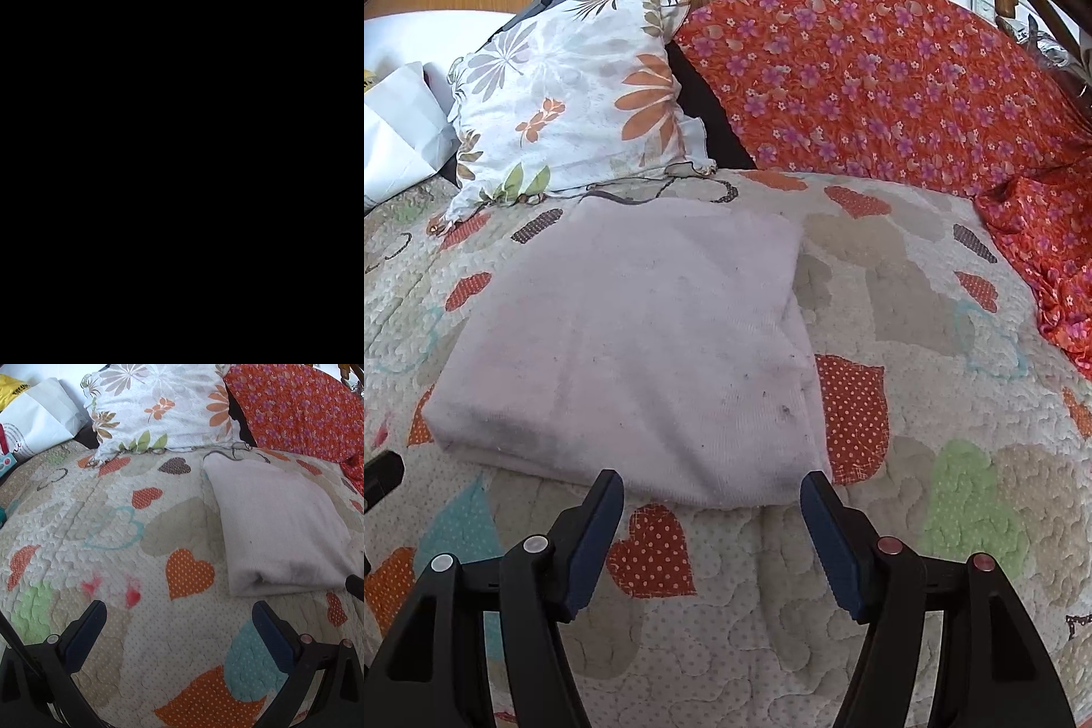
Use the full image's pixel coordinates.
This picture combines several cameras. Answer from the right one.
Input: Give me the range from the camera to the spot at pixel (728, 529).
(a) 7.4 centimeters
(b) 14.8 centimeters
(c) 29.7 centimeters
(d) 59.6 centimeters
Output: b
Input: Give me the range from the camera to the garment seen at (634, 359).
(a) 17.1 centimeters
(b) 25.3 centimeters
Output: a
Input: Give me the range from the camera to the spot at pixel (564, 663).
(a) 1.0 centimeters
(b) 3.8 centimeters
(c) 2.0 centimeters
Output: b
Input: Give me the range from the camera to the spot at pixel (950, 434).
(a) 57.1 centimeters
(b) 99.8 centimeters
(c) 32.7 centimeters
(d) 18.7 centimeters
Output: d
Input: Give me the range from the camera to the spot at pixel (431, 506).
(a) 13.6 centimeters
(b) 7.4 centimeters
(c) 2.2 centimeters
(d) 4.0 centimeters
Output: a
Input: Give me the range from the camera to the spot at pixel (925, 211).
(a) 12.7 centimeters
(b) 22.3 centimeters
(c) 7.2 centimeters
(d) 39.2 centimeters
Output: d
